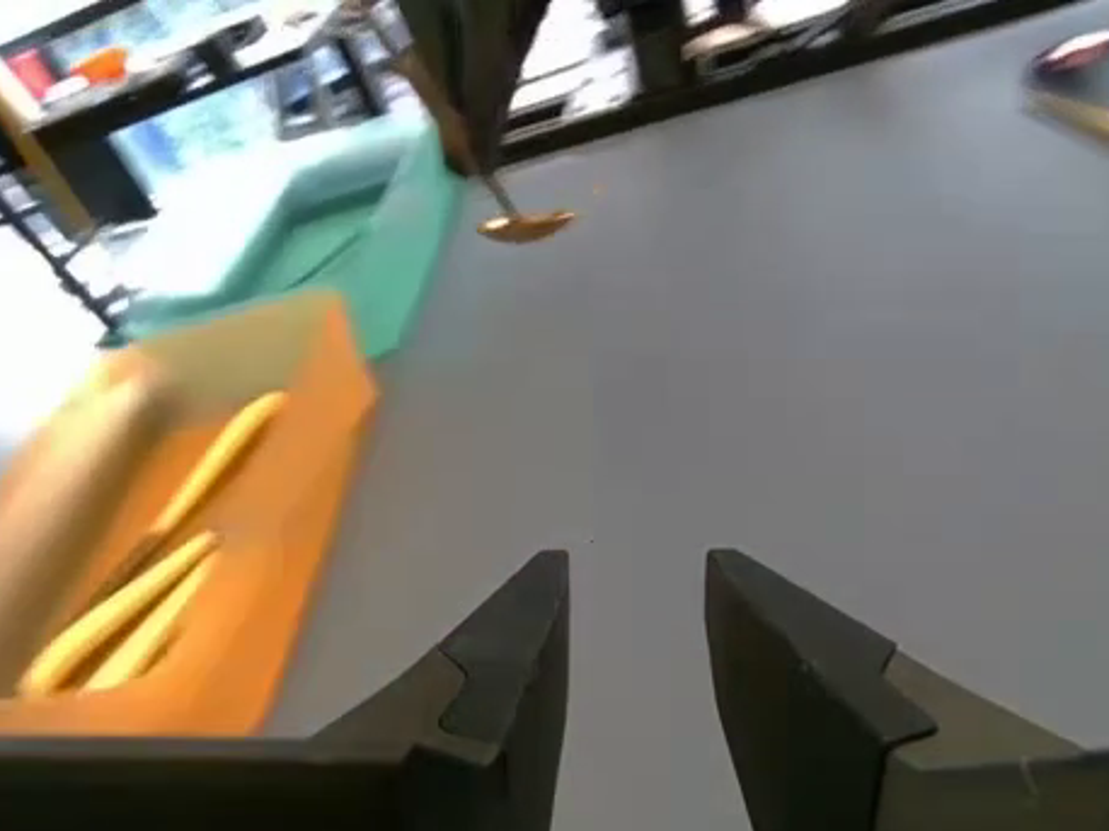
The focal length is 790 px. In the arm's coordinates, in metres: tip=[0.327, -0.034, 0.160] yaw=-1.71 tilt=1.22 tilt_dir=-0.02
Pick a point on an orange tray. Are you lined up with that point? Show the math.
Orange tray: at (8, 585)
Going straight down, the gripper lands: below the picture
Error right in the picture ≈ -0.365 m
Error up in the picture ≈ 0.190 m
Picture right, in the arm's axes = (cos(yaw), sin(yaw)) = (cos(-1.71), sin(-1.71)) = (-0.139, -0.990)
Picture up, in the arm's axes = (-sin(yaw), cos(yaw)) = (0.990, -0.139)
Move = error right × picture right + error up × picture up = -0.365 × (-0.139, -0.990) + 0.190 × (0.990, -0.139) = (0.239, 0.335) m
New position = tip + move = (0.327, -0.034) + (0.239, 0.335) = (0.566, 0.301) m
Distance to move = √(0.239² + 0.335²) = 0.412 m
Lined up (within 0.02 m)? 0.412 ≥ 0.02, so no
